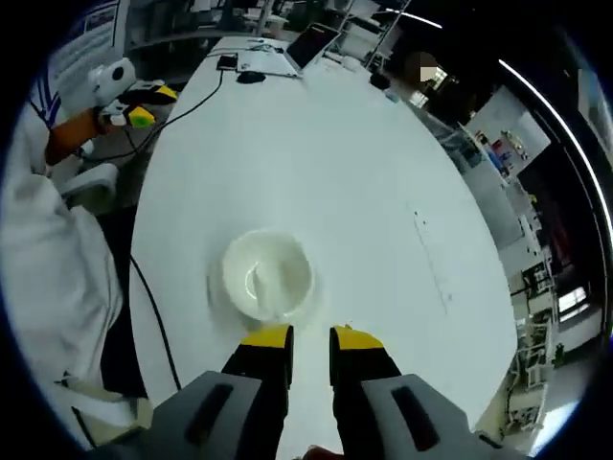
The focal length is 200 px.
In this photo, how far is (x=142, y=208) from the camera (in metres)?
0.241

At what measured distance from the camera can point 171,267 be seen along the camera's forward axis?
0.228 meters

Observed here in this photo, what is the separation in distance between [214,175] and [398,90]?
18.054 ft

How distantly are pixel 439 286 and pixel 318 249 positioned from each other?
30.4 cm

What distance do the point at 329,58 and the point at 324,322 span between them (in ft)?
5.022

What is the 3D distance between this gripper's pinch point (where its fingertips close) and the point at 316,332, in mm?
158

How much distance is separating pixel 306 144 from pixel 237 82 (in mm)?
368

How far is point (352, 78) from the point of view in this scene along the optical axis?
90.3 centimetres

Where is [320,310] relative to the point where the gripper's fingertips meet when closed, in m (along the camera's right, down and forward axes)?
(0.002, 0.059, 0.150)

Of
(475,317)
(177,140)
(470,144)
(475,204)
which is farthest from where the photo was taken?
(470,144)

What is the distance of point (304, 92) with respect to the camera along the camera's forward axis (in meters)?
0.579

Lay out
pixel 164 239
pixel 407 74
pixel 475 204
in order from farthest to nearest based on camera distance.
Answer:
pixel 407 74 > pixel 475 204 > pixel 164 239

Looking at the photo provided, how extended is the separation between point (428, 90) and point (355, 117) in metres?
5.173

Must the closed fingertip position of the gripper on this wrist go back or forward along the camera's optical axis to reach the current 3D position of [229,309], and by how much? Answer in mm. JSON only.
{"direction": "forward", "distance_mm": 108}

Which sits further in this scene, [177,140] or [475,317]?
[475,317]

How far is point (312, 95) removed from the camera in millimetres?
589

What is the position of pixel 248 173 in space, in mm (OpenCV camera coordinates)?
(-113, -104, 343)

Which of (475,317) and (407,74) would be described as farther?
(407,74)

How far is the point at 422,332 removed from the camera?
31.6cm

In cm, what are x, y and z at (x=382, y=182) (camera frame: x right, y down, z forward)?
(17.7, -12.2, 46.9)

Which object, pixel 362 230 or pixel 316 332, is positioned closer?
pixel 316 332

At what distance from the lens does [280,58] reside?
0.680 metres

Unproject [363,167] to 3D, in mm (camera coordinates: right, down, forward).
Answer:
(129, -159, 471)

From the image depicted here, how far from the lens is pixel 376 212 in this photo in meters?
0.412

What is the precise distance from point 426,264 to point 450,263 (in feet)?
0.379

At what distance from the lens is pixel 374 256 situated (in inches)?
14.01

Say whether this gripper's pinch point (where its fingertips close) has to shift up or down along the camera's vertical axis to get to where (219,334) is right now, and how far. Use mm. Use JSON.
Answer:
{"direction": "down", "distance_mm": 76}
